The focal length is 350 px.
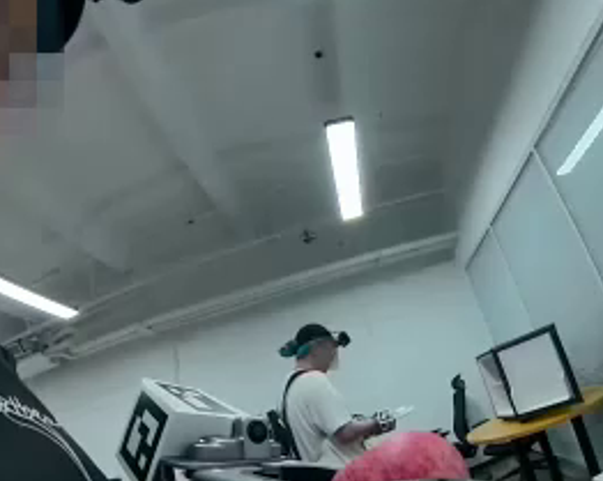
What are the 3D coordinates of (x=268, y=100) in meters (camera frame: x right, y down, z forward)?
(-0.346, -1.266, 3.336)

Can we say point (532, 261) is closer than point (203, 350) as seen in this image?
Yes

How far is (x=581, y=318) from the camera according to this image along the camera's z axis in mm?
1756

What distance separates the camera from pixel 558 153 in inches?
70.39

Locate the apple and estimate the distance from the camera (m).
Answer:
[399, 463], 0.134 m

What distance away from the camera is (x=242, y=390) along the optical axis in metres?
4.264

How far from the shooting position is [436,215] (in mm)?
4498

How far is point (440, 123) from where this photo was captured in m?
3.564

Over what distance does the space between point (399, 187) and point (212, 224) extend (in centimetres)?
241.0

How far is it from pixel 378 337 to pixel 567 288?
98.29 inches

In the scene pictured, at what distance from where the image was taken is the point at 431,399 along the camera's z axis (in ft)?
11.434

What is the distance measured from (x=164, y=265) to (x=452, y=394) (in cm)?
429.4

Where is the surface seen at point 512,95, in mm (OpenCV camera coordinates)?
(1383, -1116, 2144)

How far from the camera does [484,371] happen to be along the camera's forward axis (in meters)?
2.005

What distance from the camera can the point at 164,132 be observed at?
11.549 feet

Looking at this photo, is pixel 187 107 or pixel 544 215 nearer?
pixel 544 215

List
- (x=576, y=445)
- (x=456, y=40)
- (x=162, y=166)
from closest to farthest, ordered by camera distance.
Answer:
1. (x=576, y=445)
2. (x=456, y=40)
3. (x=162, y=166)

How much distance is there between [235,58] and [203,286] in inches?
120.70
